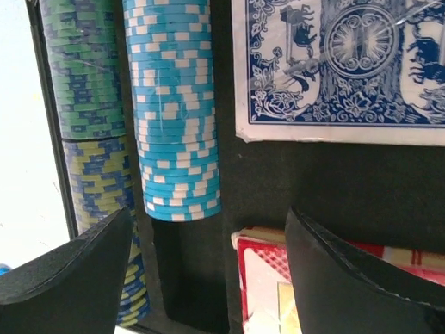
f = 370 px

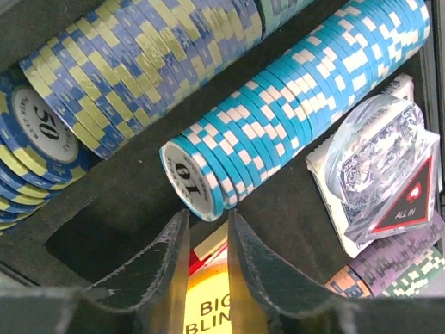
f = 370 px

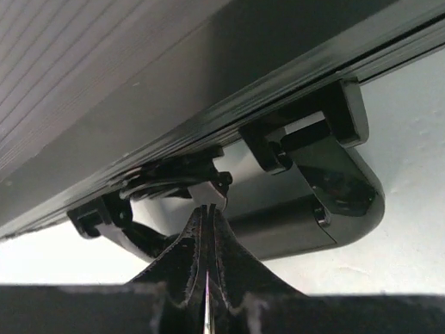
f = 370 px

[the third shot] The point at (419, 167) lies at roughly 140 mm from the camera.
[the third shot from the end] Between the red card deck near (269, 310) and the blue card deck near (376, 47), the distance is 113 mm.
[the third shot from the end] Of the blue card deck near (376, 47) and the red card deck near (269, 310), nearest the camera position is the blue card deck.
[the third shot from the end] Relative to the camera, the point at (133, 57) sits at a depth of 152 mm.
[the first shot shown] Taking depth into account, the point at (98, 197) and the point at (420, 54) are 151 mm apart.
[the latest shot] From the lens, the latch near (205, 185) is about 164 mm away.
